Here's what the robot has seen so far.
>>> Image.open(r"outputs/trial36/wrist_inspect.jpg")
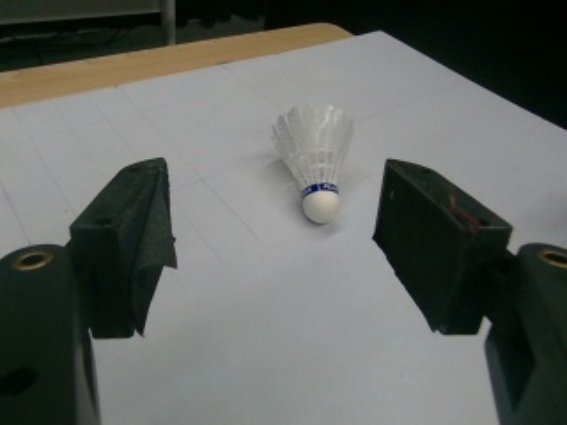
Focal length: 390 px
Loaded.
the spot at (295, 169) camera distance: 0.28 meters
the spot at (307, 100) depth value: 0.40 meters
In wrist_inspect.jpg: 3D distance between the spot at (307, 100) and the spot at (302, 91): 0.02 meters
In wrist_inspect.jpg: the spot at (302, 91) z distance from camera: 0.41 meters
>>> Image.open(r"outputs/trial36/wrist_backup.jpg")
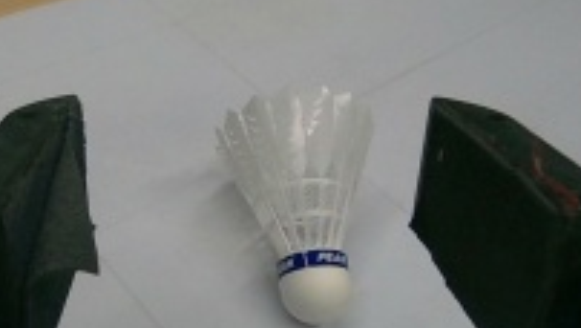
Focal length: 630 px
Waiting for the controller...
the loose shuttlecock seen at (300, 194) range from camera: 0.22 meters
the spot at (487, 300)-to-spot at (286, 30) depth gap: 0.27 meters
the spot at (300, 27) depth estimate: 0.37 meters
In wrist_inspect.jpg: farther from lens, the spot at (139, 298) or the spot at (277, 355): the spot at (277, 355)
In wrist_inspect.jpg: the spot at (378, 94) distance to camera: 0.43 meters
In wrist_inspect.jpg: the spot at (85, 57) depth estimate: 1.68 meters
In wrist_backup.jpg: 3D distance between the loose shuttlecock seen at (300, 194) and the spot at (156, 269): 0.06 meters
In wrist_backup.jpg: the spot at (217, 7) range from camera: 0.37 meters
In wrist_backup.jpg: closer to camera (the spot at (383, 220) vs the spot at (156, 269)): the spot at (156, 269)
